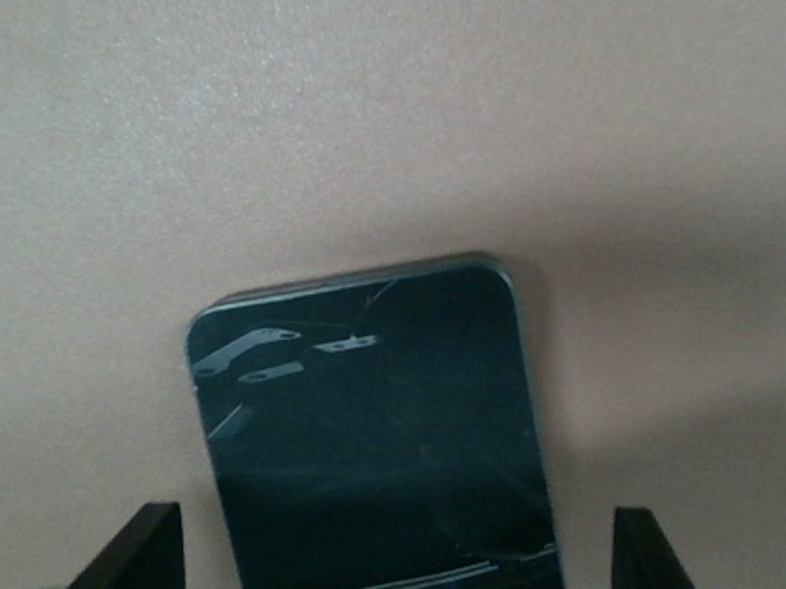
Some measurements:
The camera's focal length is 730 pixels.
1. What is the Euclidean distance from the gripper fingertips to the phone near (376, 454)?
0.7 inches
